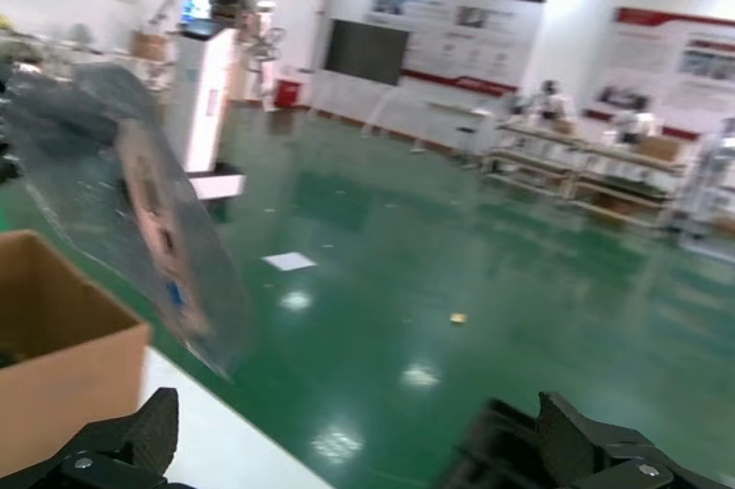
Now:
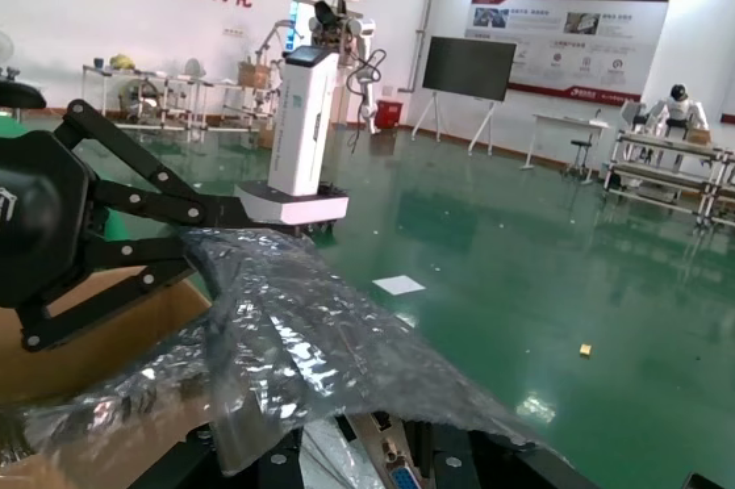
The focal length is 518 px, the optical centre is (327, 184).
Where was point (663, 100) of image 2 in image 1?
[535, 93]
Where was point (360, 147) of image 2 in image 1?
[258, 126]
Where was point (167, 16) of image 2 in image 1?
out of view
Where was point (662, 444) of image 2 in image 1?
[519, 399]
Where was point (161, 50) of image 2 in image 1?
[41, 12]
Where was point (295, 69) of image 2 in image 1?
[189, 41]
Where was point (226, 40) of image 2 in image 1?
[117, 6]
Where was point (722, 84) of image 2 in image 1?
[585, 82]
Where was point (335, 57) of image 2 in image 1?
[232, 32]
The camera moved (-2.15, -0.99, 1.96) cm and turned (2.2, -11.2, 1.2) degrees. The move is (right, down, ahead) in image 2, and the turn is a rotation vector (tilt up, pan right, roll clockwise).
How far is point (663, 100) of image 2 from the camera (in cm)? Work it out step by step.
Same point in image 1: (535, 93)
Lens distortion: small
Corrected for the turn = (535, 93) rotated by (-2.2, 11.2, -1.2) degrees = (660, 99)
Shift in x = 660 - 663 = -3 px, too small to triangulate
Estimated depth ~ 575.1 cm
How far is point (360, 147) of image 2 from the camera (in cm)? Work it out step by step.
Same point in image 1: (258, 126)
Lens distortion: small
Corrected for the turn = (258, 126) rotated by (-2.2, 11.2, -1.2) degrees = (359, 147)
Shift in x = 359 - 360 = -1 px, too small to triangulate
Estimated depth ~ 629.6 cm
